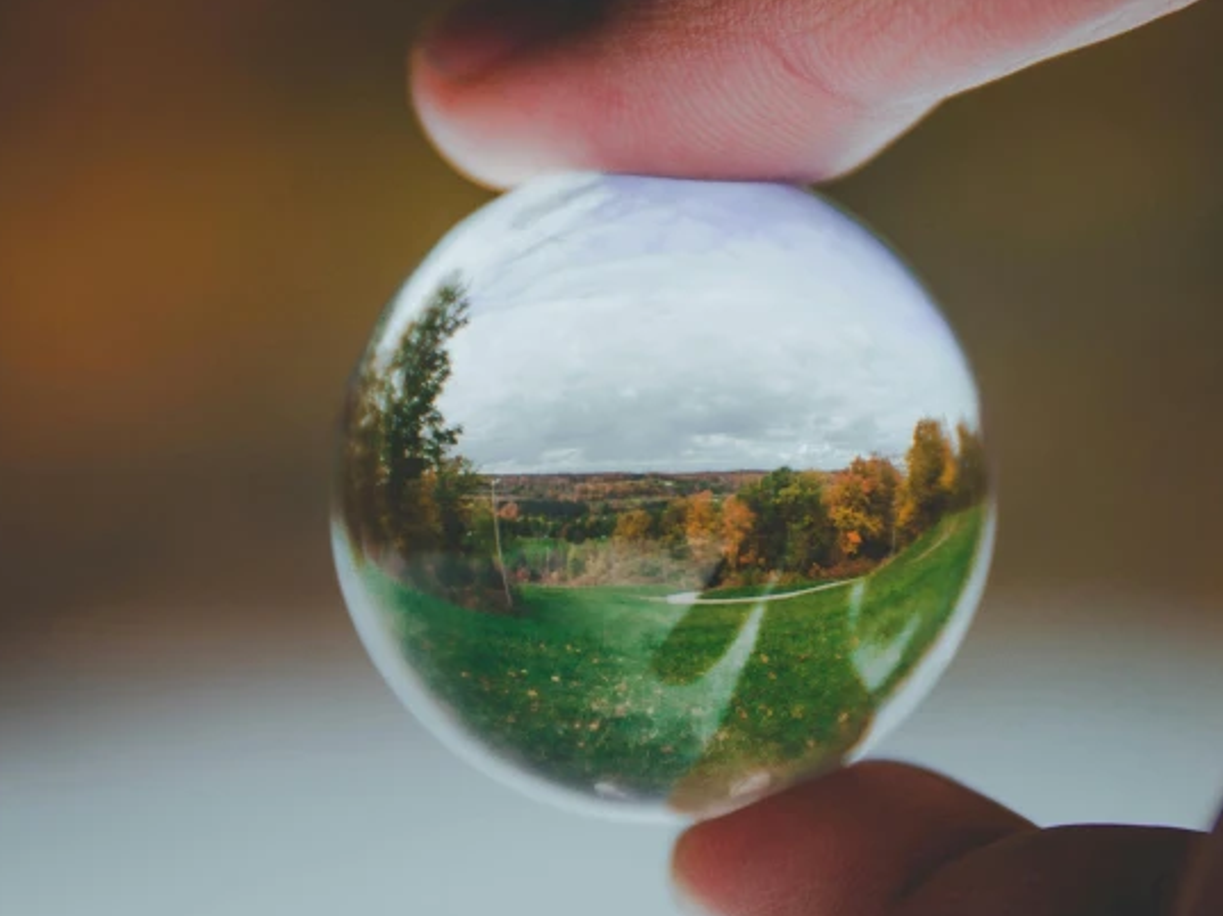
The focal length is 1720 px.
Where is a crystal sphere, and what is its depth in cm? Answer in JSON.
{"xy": [661, 491], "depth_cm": 12.7}
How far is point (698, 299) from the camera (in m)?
0.128
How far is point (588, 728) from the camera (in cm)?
13.0
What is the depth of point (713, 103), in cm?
13.9
